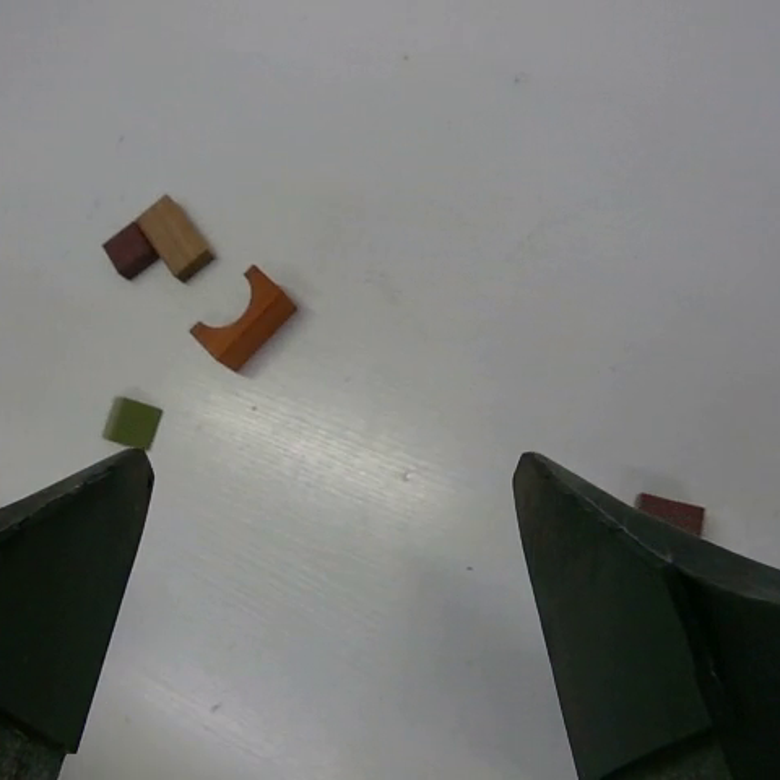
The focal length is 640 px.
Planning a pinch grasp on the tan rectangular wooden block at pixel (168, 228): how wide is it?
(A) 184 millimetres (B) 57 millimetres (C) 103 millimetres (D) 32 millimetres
D
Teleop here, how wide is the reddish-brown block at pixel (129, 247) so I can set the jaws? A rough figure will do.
29 millimetres
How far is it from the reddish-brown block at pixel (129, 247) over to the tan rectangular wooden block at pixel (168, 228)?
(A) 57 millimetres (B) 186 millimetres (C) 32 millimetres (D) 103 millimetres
C
